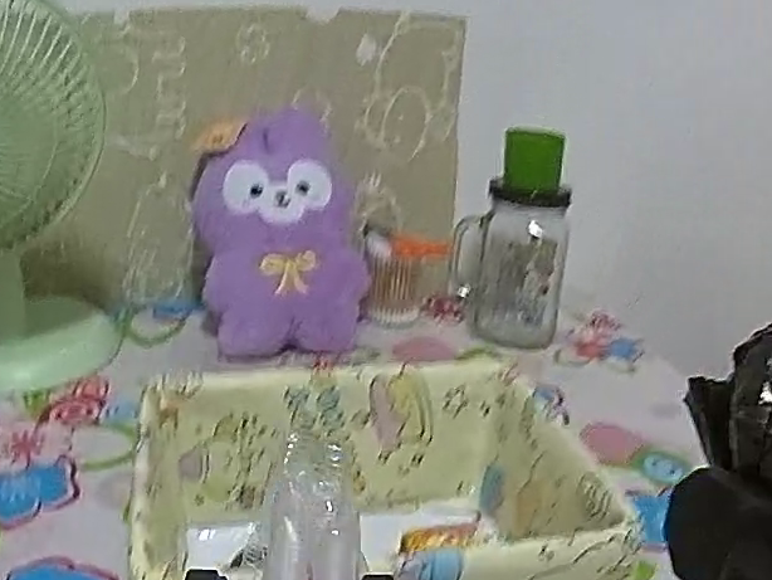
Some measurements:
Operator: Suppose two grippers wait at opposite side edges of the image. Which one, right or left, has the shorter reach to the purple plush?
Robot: Left
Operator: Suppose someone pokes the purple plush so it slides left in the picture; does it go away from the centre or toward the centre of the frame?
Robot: Away from the centre
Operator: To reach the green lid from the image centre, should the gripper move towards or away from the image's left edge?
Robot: Away from
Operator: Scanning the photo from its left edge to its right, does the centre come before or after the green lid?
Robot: Before
